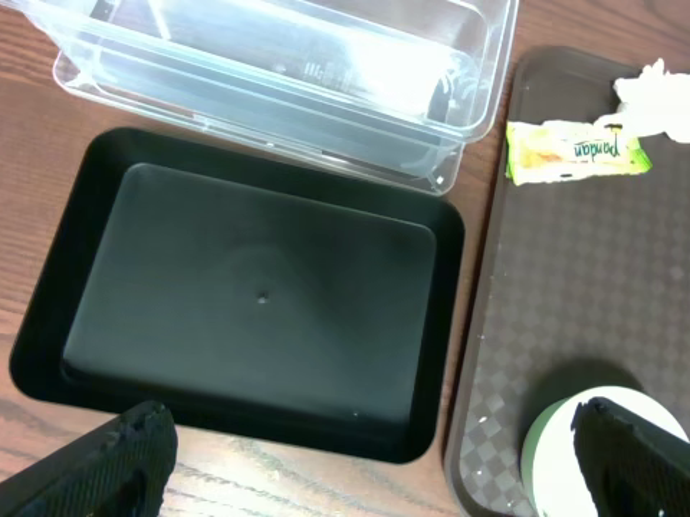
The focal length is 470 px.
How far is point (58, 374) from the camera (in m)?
0.312
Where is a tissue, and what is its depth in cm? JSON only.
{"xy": [666, 99], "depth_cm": 40.8}
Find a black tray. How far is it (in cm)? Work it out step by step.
Pixel: (245, 293)
Endpoints: (48, 257), (448, 329)
Apparent size = sqrt((448 - 48)**2 + (329 - 257)**2) = 406 px
True size ~ 27.7 cm
Depth = focal length * true size / apparent size = 470 * 27.7 / 406 = 32.1 cm
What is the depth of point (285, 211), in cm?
36.2
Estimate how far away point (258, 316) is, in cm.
34.1
